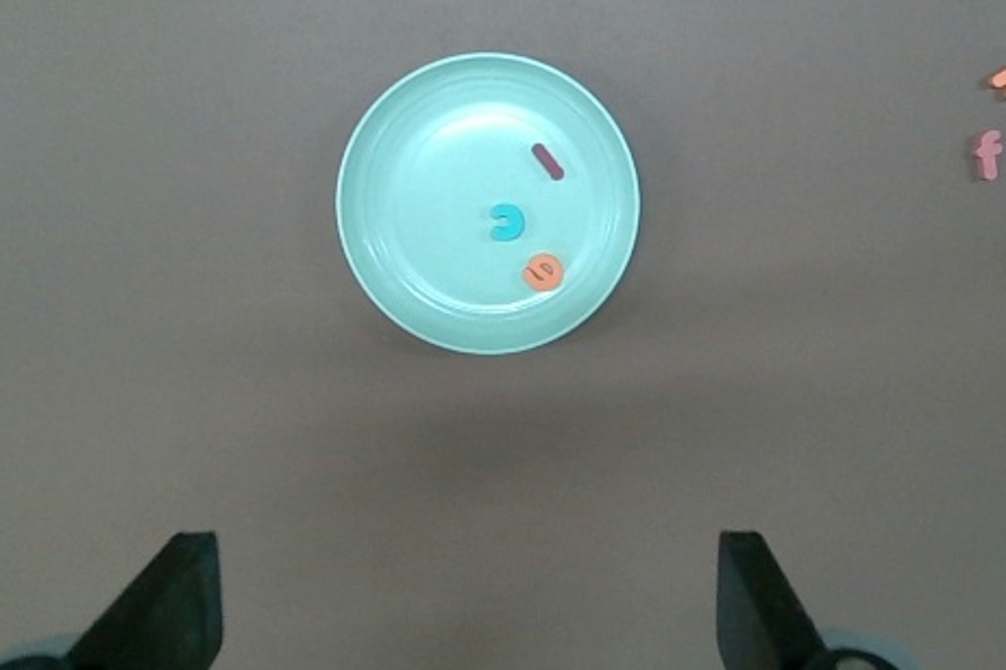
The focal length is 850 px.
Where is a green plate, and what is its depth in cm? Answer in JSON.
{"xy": [486, 199], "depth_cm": 56.8}
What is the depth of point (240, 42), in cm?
56.2
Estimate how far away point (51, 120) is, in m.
0.57
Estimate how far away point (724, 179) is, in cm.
57.3
